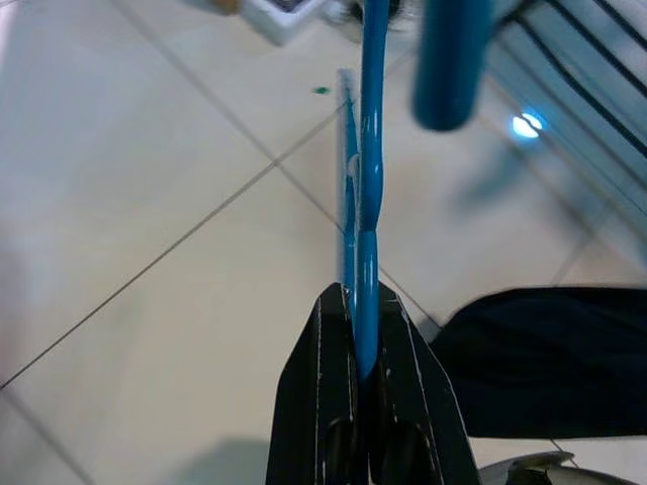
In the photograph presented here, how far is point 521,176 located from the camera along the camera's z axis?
0.920m

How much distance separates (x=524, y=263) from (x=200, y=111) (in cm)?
74.2

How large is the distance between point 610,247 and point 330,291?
1.062 m

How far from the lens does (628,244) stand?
94.5cm

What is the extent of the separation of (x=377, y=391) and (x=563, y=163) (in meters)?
1.070

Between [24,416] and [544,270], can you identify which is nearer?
[24,416]

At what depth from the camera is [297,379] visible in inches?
2.82

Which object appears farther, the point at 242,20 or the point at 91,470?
the point at 242,20

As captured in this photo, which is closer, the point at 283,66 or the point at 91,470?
the point at 91,470

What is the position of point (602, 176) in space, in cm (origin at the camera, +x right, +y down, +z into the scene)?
(67.1, -15.2, 97.7)

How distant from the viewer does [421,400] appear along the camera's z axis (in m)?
0.066

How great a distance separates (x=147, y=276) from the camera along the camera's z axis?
0.742 meters

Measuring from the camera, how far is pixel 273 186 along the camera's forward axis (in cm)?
81.1

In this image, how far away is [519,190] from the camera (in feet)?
2.981

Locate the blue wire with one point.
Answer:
[364,254]

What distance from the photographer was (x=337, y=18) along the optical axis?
36.24 inches

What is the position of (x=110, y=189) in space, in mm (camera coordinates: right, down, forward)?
(-409, -96, 781)

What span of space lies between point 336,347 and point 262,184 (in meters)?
0.754
